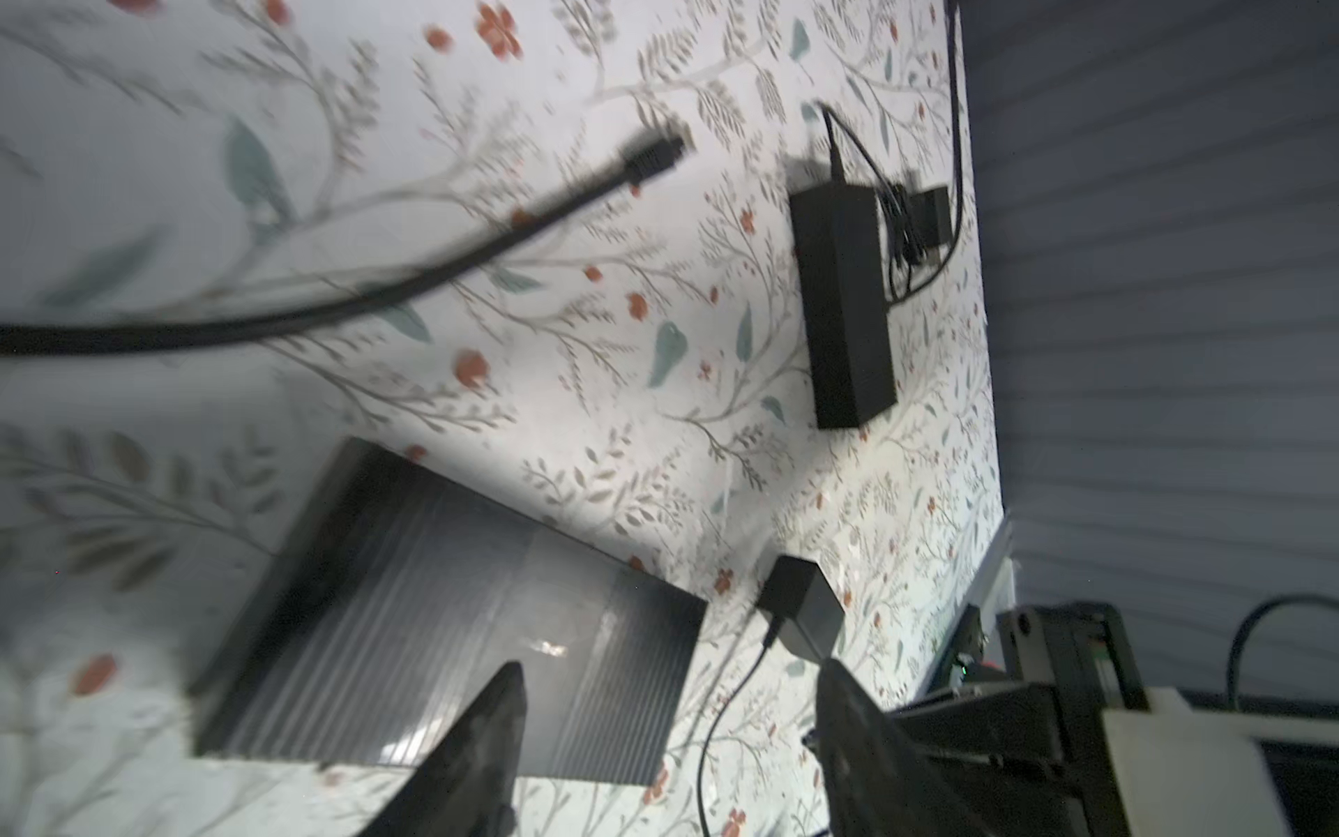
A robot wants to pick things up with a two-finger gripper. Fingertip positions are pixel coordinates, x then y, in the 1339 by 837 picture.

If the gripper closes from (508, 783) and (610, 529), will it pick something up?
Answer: Yes

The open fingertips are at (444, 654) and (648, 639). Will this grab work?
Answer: No

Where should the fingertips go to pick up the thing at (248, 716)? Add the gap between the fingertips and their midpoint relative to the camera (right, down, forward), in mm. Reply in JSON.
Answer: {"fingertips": [[450, 724], [513, 465]], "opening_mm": 76, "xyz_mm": [-60, 51, 152]}

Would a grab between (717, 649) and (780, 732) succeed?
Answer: No

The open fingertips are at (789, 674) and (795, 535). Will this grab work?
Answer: Yes

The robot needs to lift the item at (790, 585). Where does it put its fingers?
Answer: [[777, 671], [803, 549]]

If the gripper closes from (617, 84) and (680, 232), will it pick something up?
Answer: Yes

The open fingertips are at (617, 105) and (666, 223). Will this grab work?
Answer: Yes

